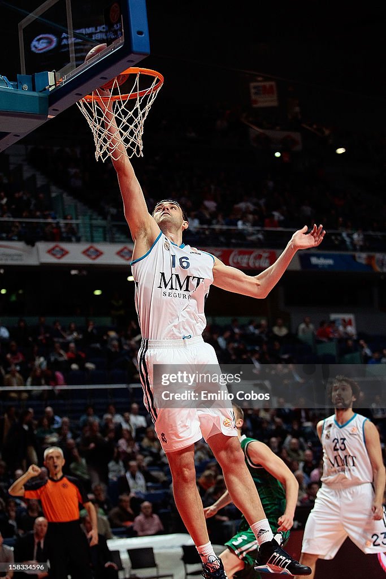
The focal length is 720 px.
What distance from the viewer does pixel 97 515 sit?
10102 mm

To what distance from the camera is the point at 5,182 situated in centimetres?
1820

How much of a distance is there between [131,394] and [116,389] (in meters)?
0.33

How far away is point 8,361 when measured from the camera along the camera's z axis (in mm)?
14477

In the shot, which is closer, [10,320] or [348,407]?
[348,407]

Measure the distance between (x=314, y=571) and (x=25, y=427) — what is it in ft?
19.9

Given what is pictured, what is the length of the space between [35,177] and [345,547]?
538 inches

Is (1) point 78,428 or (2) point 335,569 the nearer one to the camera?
(2) point 335,569

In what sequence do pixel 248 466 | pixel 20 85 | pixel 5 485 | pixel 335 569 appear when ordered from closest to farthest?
1. pixel 20 85
2. pixel 248 466
3. pixel 335 569
4. pixel 5 485

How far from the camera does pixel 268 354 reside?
17.5 metres

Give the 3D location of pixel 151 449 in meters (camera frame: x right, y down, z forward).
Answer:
(-0.74, 2.89, 12.93)

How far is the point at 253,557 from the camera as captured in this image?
614 cm

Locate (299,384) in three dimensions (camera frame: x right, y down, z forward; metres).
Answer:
(2.35, 2.09, 15.80)

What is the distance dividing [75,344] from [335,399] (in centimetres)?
992

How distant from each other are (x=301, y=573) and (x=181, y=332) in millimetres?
1704

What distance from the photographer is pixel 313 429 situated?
15023 millimetres

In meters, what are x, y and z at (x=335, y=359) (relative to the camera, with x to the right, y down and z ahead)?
(3.61, 1.76, 18.09)

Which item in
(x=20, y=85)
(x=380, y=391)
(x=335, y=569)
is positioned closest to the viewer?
(x=20, y=85)

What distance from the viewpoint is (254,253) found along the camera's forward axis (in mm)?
19000

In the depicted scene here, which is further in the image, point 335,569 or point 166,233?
point 335,569

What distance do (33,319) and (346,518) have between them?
12703 mm

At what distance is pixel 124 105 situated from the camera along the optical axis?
17.6 ft

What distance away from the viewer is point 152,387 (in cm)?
480
